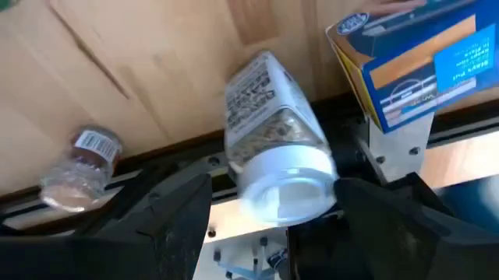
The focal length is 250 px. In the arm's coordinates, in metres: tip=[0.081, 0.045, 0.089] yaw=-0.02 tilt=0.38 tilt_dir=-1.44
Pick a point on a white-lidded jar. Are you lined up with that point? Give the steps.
White-lidded jar: at (277, 152)
Spot straight below the gripper: (278, 183)
Gap right in the image ≈ 0.000 m
Gap up in the image ≈ 0.011 m
Image right, in the arm's axes = (cos(yaw), sin(yaw)) = (cos(-0.02), sin(-0.02)) = (1.000, -0.020)
Image up, in the arm's axes = (-sin(yaw), cos(yaw)) = (0.020, 1.000)
Move = gap right · image right + gap up · image up = 0.000 · (1.000, -0.020) + 0.011 · (0.020, 1.000) = (0.000, 0.011) m
Target = tip + move = (0.081, 0.045) + (0.000, 0.011) = (0.081, 0.056) m
Length of the move = √(0.000² + 0.011²) = 0.011 m
Lined up (within 0.02 m)? 0.011 < 0.02, so yes
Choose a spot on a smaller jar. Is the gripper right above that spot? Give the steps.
Smaller jar: at (78, 168)
Spot straight below the gripper: (278, 183)
Gap right in the image ≈ -0.132 m
Gap up in the image ≈ -0.047 m (as if seen from straight overhead; perspective puts the point's pixel above the landing spot)
Image right, in the arm's axes = (cos(yaw), sin(yaw)) = (cos(-0.02), sin(-0.02)) = (1.000, -0.020)
Image up, in the arm's axes = (-sin(yaw), cos(yaw)) = (0.020, 1.000)
Move = gap right · image right + gap up · image up = -0.132 · (1.000, -0.020) + (-0.047) · (0.020, 1.000) = (-0.133, -0.044) m
Target = tip + move = (0.081, 0.045) + (-0.133, -0.044) = (-0.052, 0.001) m
Length of the move = √((-0.133)² + (-0.044)²) = 0.140 m
Lined up (within 0.02 m)? 0.140 ≥ 0.02, so no
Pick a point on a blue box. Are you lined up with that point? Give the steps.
Blue box: at (412, 57)
Spot straight below the gripper: (278, 183)
Gap right in the image ≈ 0.071 m
Gap up in the image ≈ 0.033 m
Image right, in the arm's axes = (cos(yaw), sin(yaw)) = (cos(-0.02), sin(-0.02)) = (1.000, -0.020)
Image up, in the arm's axes = (-sin(yaw), cos(yaw)) = (0.020, 1.000)
Move = gap right · image right + gap up · image up = 0.071 · (1.000, -0.020) + 0.033 · (0.020, 1.000) = (0.072, 0.032) m
Target = tip + move = (0.081, 0.045) + (0.072, 0.032) = (0.153, 0.077) m
Length of the move = √(0.072² + 0.032²) = 0.079 m
Lined up (within 0.02 m)? 0.079 ≥ 0.02, so no
